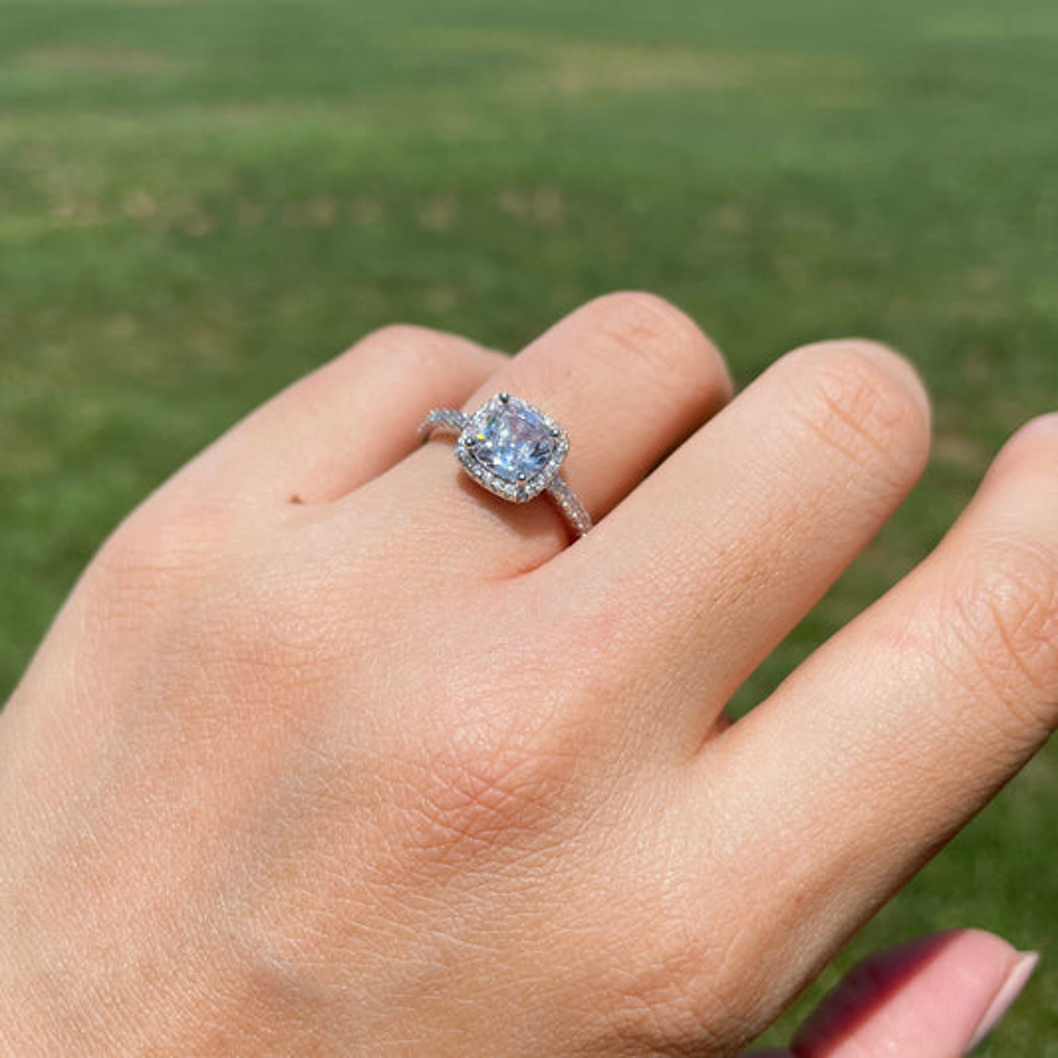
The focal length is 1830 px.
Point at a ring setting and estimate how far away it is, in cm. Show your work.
Pixel: (513, 451)
Edges: (443, 407), (590, 519)
Size in the image = sqrt((590 - 443)^2 + (519 - 407)^2) = 185 px
Actual size ≈ 1.8 cm
Depth = focal length * actual size / size in the image = 1830 * 1.8 / 185 = 17.8 cm
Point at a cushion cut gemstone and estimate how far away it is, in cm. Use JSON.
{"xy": [513, 441], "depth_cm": 18.1}
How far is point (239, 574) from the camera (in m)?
0.185
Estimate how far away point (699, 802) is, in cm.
16.5
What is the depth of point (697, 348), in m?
0.202
